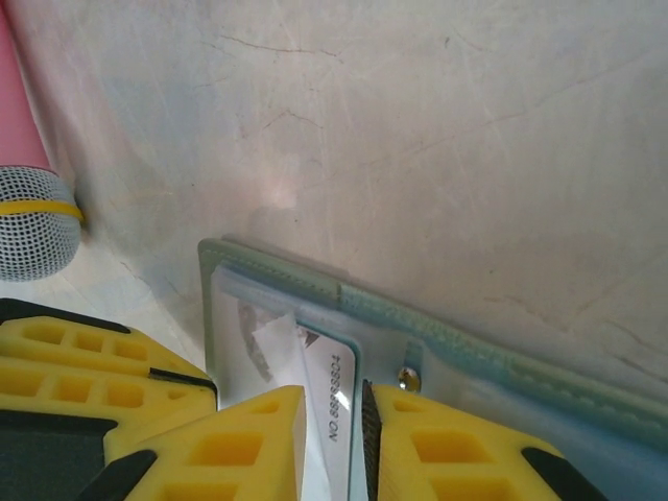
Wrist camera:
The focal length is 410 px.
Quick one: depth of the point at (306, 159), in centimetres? I'd estimate 10.4cm.
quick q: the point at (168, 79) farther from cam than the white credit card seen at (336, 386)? yes
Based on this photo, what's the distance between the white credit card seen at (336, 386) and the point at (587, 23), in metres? Around 0.089m.
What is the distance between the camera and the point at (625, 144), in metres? Maybe 0.062m.
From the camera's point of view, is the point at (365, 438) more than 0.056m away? yes
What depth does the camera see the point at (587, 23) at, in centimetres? 6.2cm.
